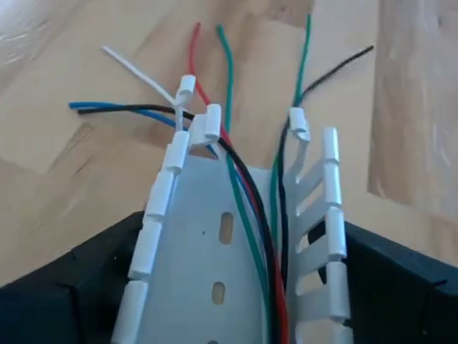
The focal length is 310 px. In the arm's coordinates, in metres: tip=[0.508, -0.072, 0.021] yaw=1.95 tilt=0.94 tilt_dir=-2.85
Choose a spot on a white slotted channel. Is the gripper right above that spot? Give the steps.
White slotted channel: pixel (213, 258)
Going straight down, the gripper lands at: (226, 244)
Gap right in the image ≈ -0.006 m
Gap up in the image ≈ -0.006 m
Image right, in the arm's axes = (cos(yaw), sin(yaw)) = (cos(1.95), sin(1.95)) = (-0.370, 0.929)
Image up, in the arm's axes = (-sin(yaw), cos(yaw)) = (-0.929, -0.370)
Move = gap right × image right + gap up × image up = -0.006 × (-0.370, 0.929) + (-0.006) × (-0.929, -0.370) = (0.008, -0.003) m
Goal = tip + move = (0.508, -0.072) + (0.008, -0.003) = (0.516, -0.075) m
Distance to move = √(0.008² + (-0.003)²) = 0.009 m
Lined up (within 0.02 m)? 0.009 < 0.02, so yes
